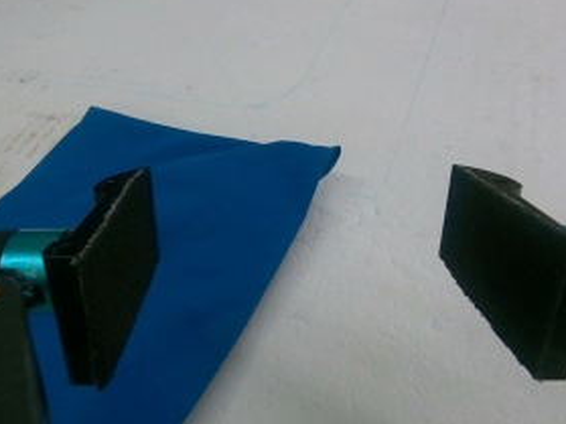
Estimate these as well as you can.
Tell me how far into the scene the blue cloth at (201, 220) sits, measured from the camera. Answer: 21.3 centimeters
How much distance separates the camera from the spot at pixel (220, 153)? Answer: 23.6 centimeters
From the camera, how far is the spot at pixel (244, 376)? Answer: 17.0 centimeters
